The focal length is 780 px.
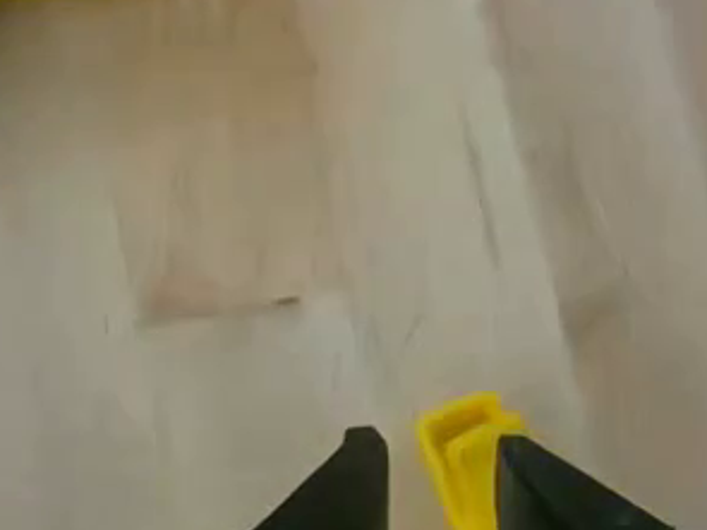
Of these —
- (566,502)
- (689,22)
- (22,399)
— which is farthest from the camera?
(689,22)

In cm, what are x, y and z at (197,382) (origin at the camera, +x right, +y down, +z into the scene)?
(-3.2, 2.5, 16.1)

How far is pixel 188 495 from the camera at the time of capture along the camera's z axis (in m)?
0.157

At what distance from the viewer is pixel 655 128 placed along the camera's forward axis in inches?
7.38

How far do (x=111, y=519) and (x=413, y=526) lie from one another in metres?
0.062

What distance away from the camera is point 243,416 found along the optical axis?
161mm

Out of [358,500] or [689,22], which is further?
[689,22]

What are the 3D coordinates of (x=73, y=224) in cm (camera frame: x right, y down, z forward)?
(-5.8, -0.8, 16.4)

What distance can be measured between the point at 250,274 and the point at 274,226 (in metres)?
0.012

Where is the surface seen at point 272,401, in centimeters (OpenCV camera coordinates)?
(-1.7, 2.9, 16.2)

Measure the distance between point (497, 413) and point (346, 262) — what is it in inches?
1.80

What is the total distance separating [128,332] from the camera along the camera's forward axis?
0.161 m

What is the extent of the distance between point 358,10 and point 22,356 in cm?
10.5

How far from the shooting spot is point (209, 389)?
0.161 meters

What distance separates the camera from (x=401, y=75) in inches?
7.11

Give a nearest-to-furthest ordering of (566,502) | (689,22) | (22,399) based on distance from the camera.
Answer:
(566,502) → (22,399) → (689,22)

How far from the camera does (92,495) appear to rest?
0.154 m

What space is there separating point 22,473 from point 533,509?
111mm

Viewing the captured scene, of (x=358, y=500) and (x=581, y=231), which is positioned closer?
(x=358, y=500)

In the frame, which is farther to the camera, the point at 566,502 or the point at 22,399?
the point at 22,399

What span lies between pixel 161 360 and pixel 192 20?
0.075 m

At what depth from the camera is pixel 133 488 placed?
15.6 cm

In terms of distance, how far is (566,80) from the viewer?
0.186m
